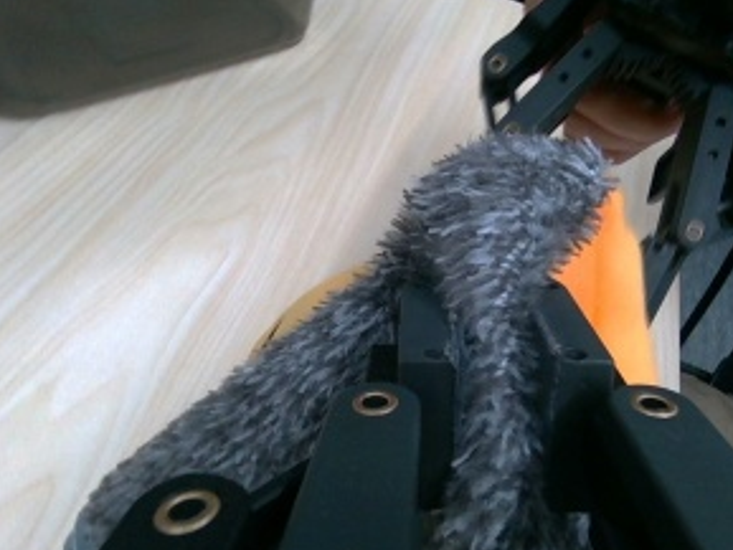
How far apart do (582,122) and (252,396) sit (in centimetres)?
17.2

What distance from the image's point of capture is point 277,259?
0.27 metres

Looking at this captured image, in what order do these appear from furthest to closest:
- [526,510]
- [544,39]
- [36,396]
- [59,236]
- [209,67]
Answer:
[209,67] > [59,236] > [36,396] > [544,39] > [526,510]

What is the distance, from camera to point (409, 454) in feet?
0.20

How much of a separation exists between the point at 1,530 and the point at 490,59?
0.22 meters

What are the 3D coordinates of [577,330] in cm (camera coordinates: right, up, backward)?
(3.2, -0.9, -8.1)

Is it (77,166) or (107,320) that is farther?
(77,166)

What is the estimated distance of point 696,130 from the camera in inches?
6.03

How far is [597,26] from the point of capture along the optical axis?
0.16 metres

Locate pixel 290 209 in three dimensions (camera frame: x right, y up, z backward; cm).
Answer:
(-3.8, 3.4, -28.9)

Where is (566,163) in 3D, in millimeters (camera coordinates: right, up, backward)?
(42, 23, -111)

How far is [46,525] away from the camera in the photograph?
0.20 meters

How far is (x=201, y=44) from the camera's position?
12.76 inches

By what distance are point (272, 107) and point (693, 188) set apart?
0.25 metres

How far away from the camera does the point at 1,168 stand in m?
0.28

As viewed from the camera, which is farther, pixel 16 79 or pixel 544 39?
pixel 16 79

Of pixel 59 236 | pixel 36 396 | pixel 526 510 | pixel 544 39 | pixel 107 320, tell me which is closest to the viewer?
pixel 526 510

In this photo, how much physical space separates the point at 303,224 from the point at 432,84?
0.15m

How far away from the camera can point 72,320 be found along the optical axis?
239 millimetres

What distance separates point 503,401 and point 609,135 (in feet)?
0.54

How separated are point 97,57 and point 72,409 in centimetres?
17.8

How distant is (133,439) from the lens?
21.5 centimetres
